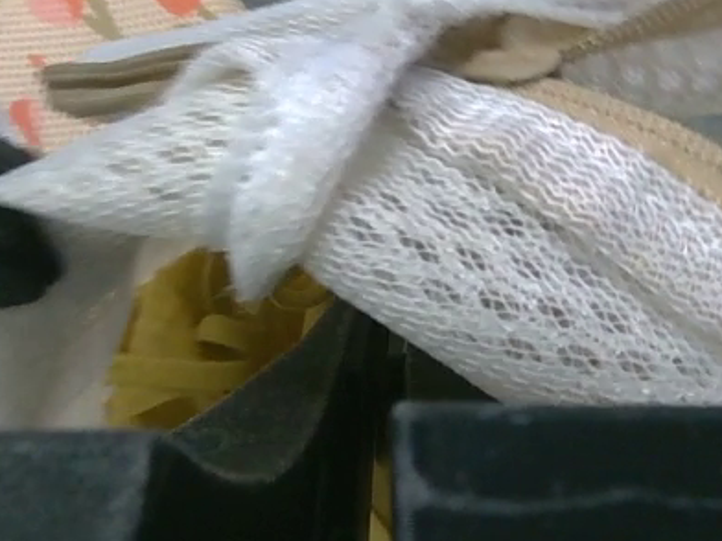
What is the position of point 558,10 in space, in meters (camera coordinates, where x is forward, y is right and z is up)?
(0.080, 0.021, 0.027)

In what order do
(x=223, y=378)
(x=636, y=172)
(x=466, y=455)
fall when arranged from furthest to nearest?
(x=223, y=378), (x=636, y=172), (x=466, y=455)

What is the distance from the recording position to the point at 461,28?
0.079m

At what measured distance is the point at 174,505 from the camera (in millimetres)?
39

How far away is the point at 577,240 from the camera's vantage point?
0.072m

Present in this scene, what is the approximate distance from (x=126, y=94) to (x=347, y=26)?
0.119 ft

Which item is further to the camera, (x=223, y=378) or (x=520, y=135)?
(x=223, y=378)

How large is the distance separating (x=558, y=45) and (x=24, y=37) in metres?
0.270

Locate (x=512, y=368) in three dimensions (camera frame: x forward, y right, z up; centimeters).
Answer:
(7.4, 1.4, -0.9)

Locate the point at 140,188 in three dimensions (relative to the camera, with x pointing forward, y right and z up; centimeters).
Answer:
(7.7, -2.1, 0.8)

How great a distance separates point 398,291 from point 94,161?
3.2cm

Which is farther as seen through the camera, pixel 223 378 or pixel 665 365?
pixel 223 378

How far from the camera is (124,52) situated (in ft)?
0.333

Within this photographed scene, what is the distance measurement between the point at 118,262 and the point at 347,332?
0.032 m

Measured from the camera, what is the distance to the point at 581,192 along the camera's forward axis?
2.77 inches

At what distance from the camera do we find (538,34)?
0.080 meters

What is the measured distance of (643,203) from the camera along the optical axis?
7.0 centimetres

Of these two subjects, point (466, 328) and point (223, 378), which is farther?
point (223, 378)

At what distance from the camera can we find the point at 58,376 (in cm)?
11.0

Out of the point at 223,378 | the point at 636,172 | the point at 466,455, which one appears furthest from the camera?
the point at 223,378

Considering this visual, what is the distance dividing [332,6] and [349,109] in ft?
0.059

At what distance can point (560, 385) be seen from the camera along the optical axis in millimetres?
74
